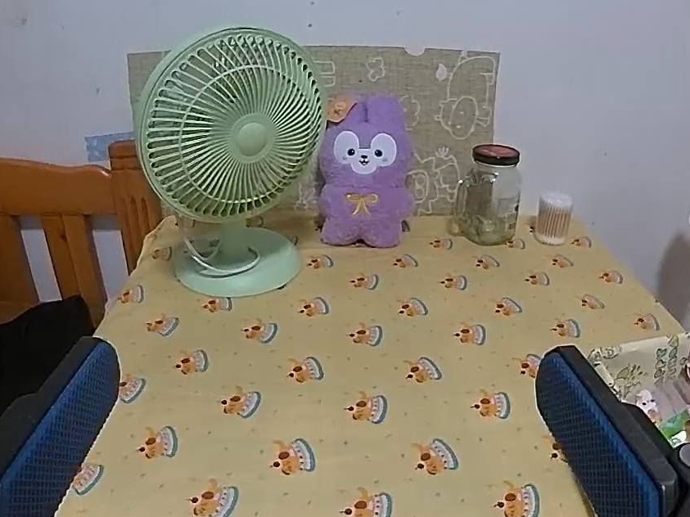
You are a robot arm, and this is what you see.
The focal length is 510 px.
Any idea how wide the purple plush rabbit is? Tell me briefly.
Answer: Roughly 126 mm.
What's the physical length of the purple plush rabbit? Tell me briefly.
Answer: About 218 mm.
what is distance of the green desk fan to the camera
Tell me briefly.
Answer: Somewhere near 502 mm.
